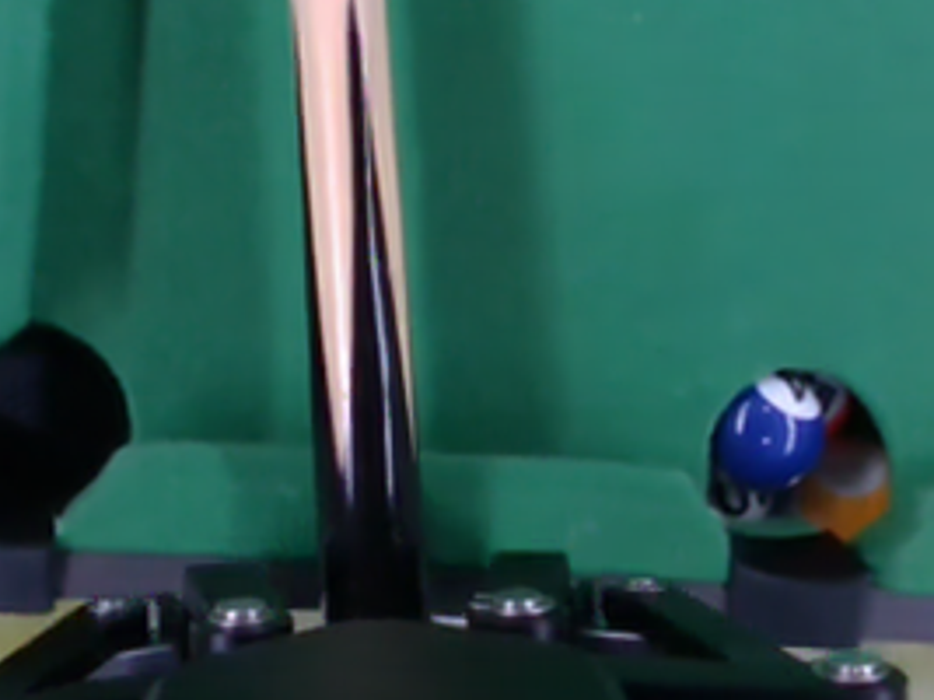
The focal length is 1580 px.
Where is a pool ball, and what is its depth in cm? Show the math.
Location: (771, 435)
Edges: (767, 379), (767, 491)
Apparent size = 491 − 379 = 112 px
Physical size ≈ 2.2 cm
Distance = focal length × physical size ÷ apparent size = 1580 × 2.2 ÷ 112 = 31.0 cm
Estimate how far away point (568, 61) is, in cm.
29.8
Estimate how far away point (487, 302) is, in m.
0.298
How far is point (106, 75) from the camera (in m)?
0.293
